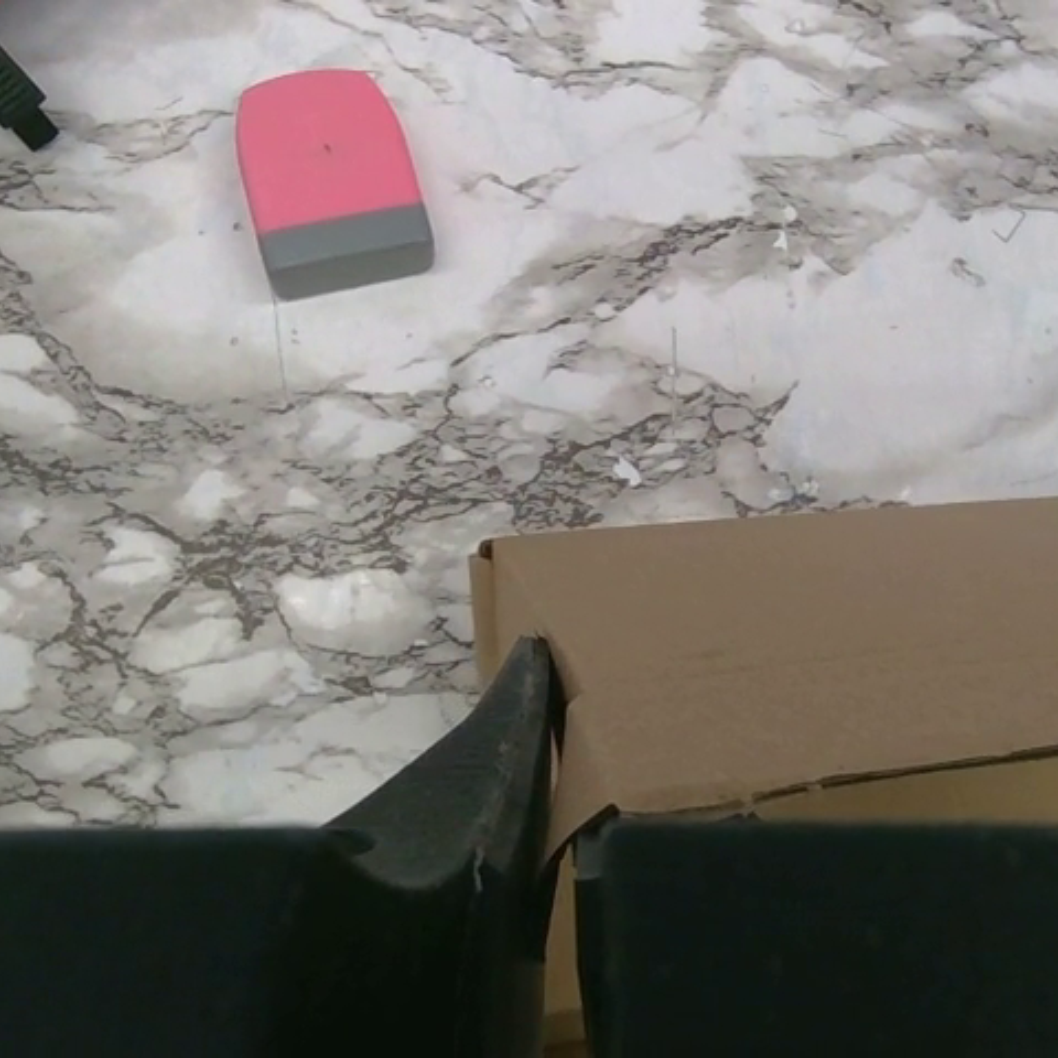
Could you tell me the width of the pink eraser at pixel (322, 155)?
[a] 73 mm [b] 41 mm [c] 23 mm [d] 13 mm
[b] 41 mm
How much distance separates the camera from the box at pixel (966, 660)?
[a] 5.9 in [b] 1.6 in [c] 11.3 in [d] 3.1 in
[a] 5.9 in
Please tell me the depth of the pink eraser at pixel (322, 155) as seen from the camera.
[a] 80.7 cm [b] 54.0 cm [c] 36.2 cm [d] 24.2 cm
[d] 24.2 cm
